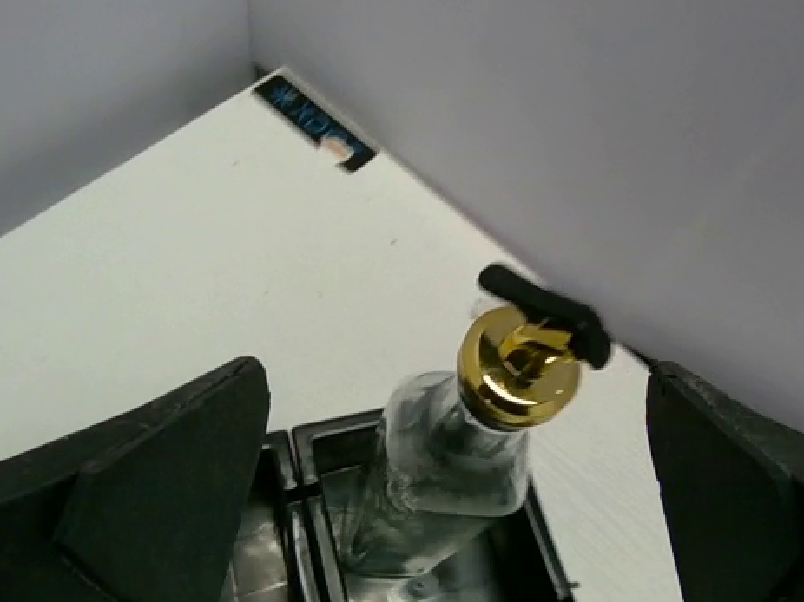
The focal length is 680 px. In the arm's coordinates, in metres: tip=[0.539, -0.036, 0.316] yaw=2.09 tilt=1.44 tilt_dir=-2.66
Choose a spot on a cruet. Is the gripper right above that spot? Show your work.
Cruet: at (450, 462)
Going straight down, the gripper lands at: (332, 557)
Offset right in the picture ≈ 0.025 m
Offset up in the picture ≈ 0.011 m
Picture right, in the arm's axes = (cos(yaw), sin(yaw)) = (cos(2.09), sin(2.09)) = (-0.496, 0.868)
Picture up, in the arm's axes = (-sin(yaw), cos(yaw)) = (-0.868, -0.496)
Move = offset right × picture right + offset up × picture up = 0.025 × (-0.496, 0.868) + 0.011 × (-0.868, -0.496) = (-0.022, 0.016) m
New position = tip + move = (0.539, -0.036) + (-0.022, 0.016) = (0.517, -0.020) m
Length of the move = √((-0.022)² + 0.016²) = 0.027 m
Lined up (within 0.02 m)? 0.027 ≥ 0.02, so no
